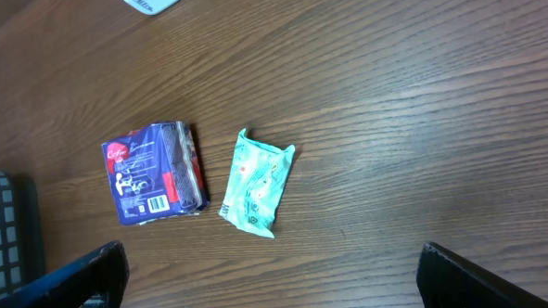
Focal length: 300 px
### How far is point [336, 177] from where the picture was taken (millimeters)?
339 millimetres

### Tell me if point [416, 137] is nearer to the camera than 560 millimetres.
yes

### If I'm looking through this camera, how far away is point [540, 220] (millimeters)?
263 millimetres

### Is point [302, 111] or is point [400, 41] the farther one from the camera?
point [302, 111]

### Estimate the camera's range to point [274, 124]. Answer in millimeters.
371 millimetres

### How far is point [445, 134] from me, looking through this camera (millimeters)?
292 millimetres

